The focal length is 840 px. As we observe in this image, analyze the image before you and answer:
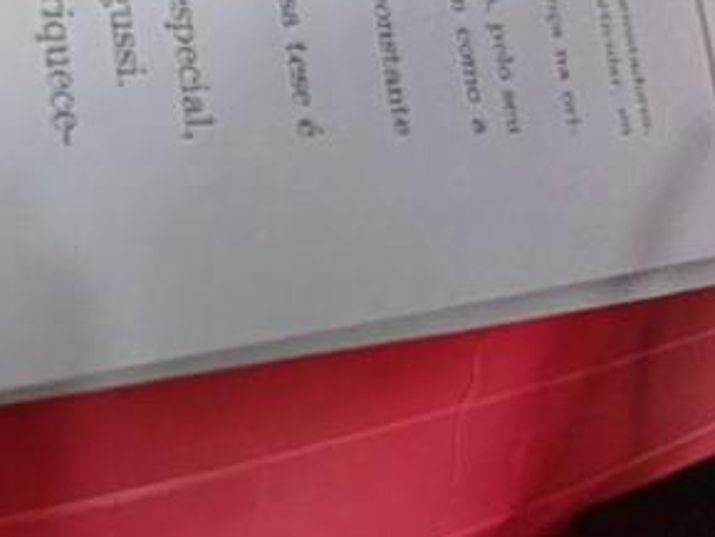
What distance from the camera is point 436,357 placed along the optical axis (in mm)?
117

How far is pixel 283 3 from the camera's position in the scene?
99 millimetres

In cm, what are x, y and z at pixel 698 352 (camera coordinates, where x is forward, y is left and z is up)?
(15.7, -6.8, -1.6)

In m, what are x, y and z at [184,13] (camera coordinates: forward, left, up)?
(0.092, 0.019, 0.029)

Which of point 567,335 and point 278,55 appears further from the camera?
point 567,335

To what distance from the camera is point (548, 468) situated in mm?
131

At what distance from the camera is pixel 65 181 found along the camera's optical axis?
84mm

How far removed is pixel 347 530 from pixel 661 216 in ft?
0.25

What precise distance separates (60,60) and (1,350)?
3.2 centimetres

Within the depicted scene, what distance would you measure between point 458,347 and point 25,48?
7.1cm

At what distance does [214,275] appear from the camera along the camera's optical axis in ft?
0.30

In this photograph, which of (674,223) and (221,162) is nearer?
(221,162)

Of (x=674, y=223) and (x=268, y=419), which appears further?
(x=674, y=223)

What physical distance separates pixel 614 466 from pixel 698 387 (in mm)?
30

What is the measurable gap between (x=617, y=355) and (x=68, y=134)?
3.89 inches

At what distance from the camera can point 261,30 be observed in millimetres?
97

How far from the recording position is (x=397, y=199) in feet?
0.35

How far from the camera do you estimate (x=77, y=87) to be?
8.5 centimetres

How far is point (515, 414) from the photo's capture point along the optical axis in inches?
4.98

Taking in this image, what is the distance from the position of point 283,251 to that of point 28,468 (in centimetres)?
3.8

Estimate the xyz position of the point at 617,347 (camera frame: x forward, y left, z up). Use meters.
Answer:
(0.141, -0.045, -0.013)
